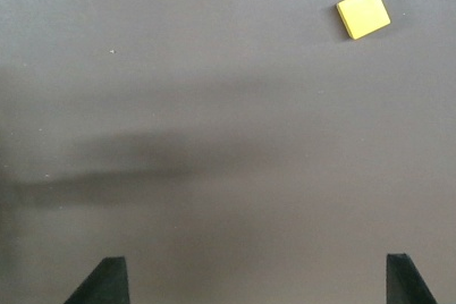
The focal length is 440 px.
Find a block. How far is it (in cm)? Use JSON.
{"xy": [363, 13], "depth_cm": 54.8}
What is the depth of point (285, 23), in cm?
59.3
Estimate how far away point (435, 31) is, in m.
0.58
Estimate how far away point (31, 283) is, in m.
0.69
